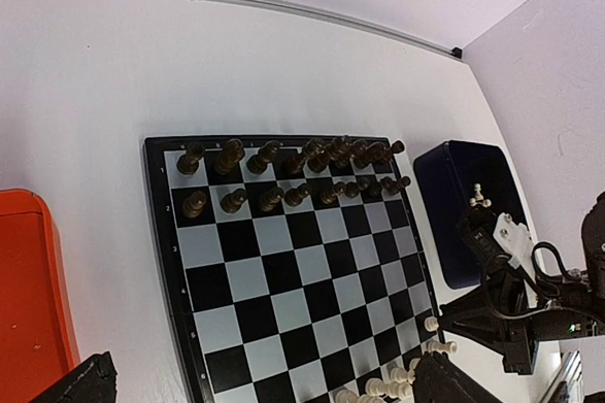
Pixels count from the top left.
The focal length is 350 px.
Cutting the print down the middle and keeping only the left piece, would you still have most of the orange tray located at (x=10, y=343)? yes
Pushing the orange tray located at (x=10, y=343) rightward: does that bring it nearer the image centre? yes
